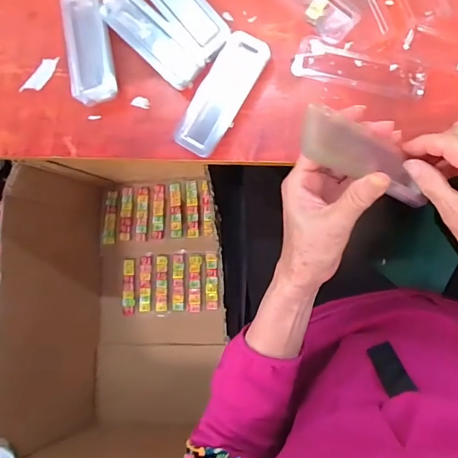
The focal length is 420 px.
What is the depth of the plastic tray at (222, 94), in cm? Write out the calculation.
Opposite edges: (254, 36), (189, 150)
Actual size ≈ 14.5 cm
Size in the image = √((254 - 189)² + (150 - 36)²) = 131 px
Depth = focal length · actual size / size in the image = 420 · 14.5 / 131 = 46.5 cm
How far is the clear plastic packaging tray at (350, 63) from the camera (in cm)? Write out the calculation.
Opposite edges: (294, 56), (425, 84)
Actual size ≈ 14.3 cm
Size in the image = √((425 - 294)² + (84 - 56)²) = 134 px
Depth = focal length · actual size / size in the image = 420 · 14.3 / 134 = 44.8 cm
